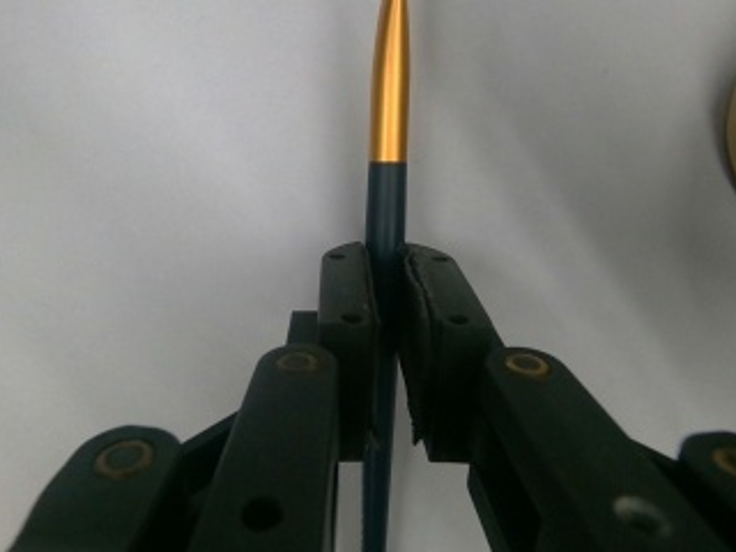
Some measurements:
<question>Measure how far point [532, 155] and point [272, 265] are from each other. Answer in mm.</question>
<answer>65 mm</answer>
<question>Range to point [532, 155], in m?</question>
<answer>0.115 m</answer>
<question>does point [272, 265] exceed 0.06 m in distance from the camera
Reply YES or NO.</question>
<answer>YES</answer>
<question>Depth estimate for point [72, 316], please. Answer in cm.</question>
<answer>11.7 cm</answer>
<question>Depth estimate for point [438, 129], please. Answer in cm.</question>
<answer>11.3 cm</answer>
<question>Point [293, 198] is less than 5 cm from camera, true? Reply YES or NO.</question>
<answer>NO</answer>
